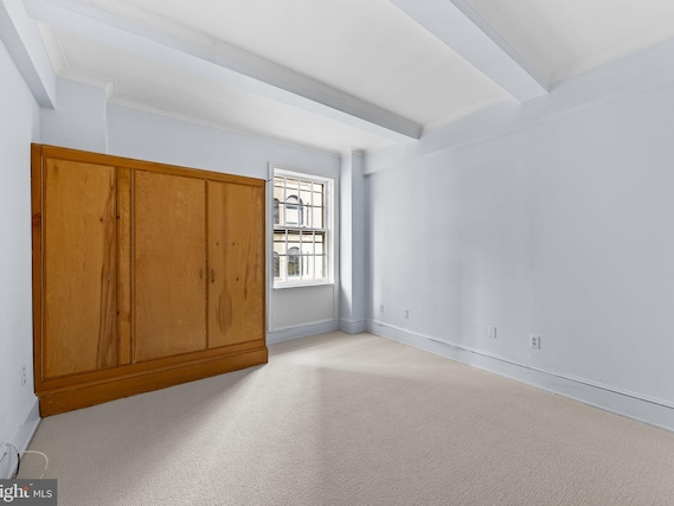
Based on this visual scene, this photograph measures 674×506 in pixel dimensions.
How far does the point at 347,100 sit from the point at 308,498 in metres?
3.10

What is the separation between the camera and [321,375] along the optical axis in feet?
10.4

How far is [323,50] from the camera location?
94.6 inches

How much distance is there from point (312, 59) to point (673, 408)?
358 cm

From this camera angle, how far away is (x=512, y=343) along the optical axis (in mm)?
3001

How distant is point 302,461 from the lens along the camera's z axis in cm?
186

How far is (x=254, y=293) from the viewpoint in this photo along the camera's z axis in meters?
3.45

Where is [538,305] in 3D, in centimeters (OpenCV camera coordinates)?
(182, 47, 280)

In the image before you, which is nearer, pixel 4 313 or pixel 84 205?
pixel 4 313

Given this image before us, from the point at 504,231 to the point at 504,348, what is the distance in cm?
115

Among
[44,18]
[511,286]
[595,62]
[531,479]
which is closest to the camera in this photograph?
[531,479]

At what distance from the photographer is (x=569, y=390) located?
2577 mm

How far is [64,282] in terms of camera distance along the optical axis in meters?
2.51

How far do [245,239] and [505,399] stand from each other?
2798 mm

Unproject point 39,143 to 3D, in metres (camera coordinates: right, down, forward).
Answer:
(-2.19, -0.81, 2.52)

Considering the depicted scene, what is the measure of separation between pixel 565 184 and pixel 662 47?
3.35 feet

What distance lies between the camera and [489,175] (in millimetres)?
3198

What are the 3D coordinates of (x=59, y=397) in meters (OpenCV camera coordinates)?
(-2.01, 1.05, 2.47)

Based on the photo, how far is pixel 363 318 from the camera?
4.85 m

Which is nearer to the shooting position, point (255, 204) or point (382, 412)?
point (382, 412)

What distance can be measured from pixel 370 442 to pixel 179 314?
6.59ft

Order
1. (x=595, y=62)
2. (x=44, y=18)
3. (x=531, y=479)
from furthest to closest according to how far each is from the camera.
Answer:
(x=595, y=62), (x=44, y=18), (x=531, y=479)

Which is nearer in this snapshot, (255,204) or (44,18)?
(44,18)
